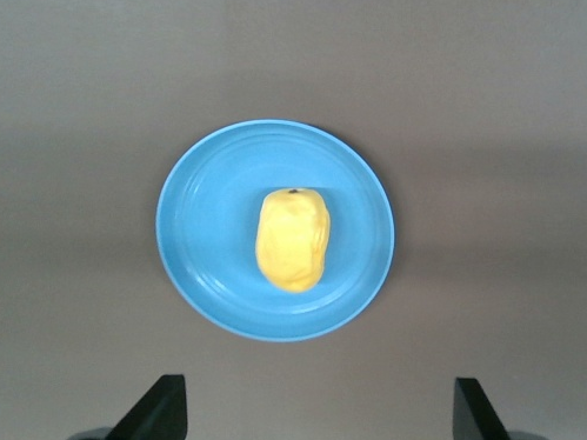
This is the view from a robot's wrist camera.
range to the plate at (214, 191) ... 387 millimetres
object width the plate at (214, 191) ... 200 millimetres
